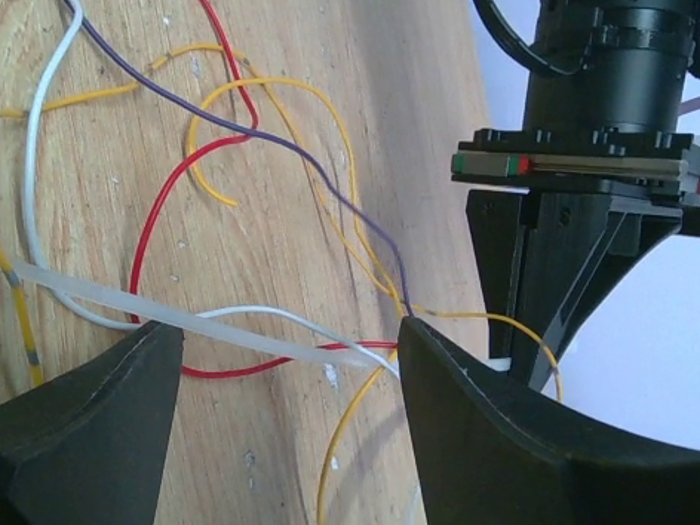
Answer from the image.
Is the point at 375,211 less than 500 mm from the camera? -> Yes.
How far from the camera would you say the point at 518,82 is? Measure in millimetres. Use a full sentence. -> In camera coordinates, the point at 518,82 has a depth of 627 mm.
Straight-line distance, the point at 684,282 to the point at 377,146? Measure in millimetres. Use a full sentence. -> The point at 684,282 and the point at 377,146 are 448 mm apart.
